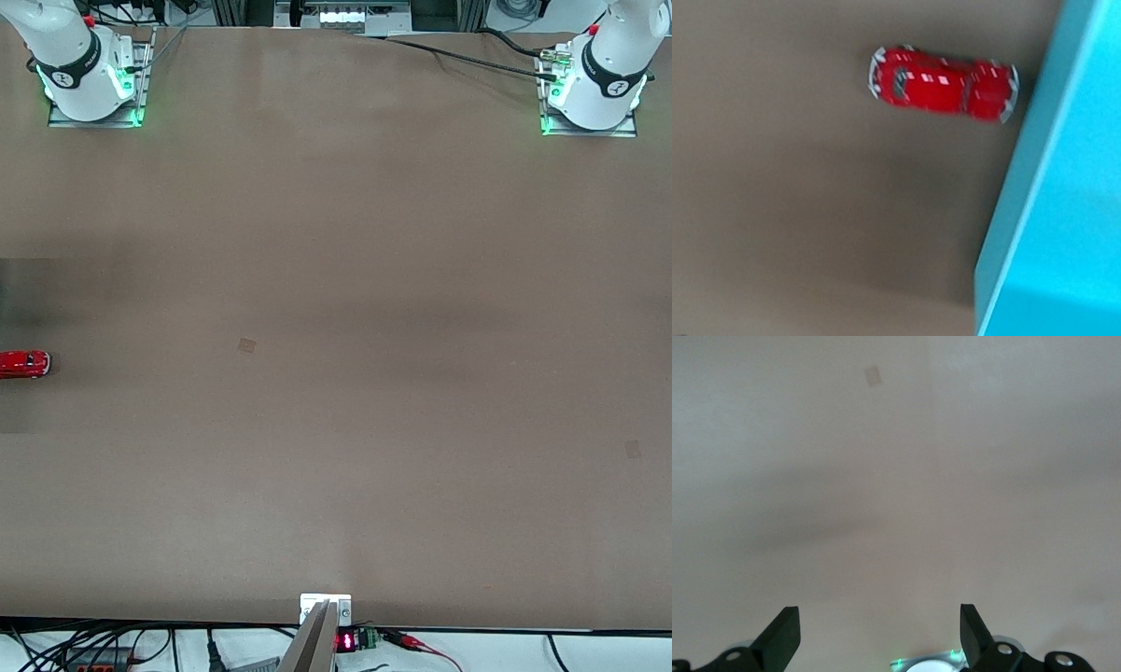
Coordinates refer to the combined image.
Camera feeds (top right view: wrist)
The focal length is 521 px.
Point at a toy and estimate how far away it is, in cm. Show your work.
Location: (944, 83)
Endpoints: (870, 70), (1017, 97)
Apparent size = √((1017 − 870)² + (97 − 70)²) = 149 px
Real size ≈ 11.8 cm
Depth = focal length × real size ÷ apparent size = 521 × 11.8 ÷ 149 = 41.3 cm
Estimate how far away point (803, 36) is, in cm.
41.9
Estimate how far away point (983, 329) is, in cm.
39.9
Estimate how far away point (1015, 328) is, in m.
0.439
